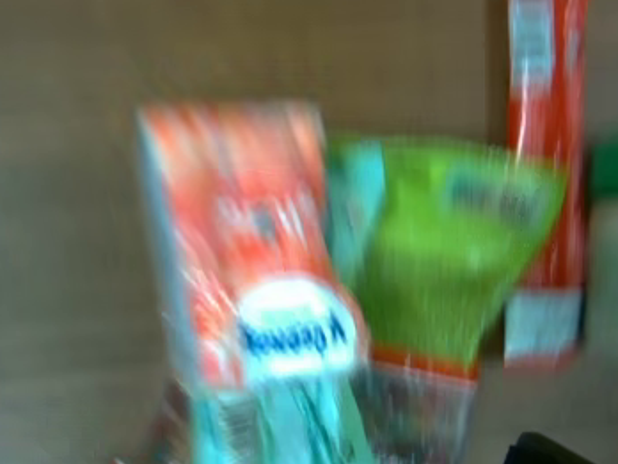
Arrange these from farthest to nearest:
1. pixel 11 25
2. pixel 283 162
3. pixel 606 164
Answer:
pixel 606 164, pixel 11 25, pixel 283 162

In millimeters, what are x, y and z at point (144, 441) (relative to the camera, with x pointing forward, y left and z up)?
(220, 65, -84)

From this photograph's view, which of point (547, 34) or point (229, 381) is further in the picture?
point (547, 34)

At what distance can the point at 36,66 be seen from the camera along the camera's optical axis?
0.21m

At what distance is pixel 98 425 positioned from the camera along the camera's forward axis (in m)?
0.22

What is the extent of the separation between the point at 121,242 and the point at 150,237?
1.1 cm

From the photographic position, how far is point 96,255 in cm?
21.4

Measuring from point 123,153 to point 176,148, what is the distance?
0.07 meters

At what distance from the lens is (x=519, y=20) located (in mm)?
241

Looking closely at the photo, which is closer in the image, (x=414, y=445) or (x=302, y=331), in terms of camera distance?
(x=302, y=331)

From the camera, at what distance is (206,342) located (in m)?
0.16

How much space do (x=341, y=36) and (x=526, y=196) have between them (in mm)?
92

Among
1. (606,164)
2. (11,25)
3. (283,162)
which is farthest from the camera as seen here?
(606,164)

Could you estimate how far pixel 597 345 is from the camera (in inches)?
9.57

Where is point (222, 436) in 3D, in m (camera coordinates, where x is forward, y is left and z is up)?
(0.170, 0.026, -0.062)

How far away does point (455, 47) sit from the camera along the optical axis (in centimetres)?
24.2

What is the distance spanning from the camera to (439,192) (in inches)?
8.86

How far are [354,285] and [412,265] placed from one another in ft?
0.08

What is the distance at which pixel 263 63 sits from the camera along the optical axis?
226 millimetres

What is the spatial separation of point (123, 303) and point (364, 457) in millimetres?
106

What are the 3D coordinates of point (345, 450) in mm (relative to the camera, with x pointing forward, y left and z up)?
(192, -12, -73)

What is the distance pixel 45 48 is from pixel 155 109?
0.154 ft

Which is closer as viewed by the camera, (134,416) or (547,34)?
(134,416)
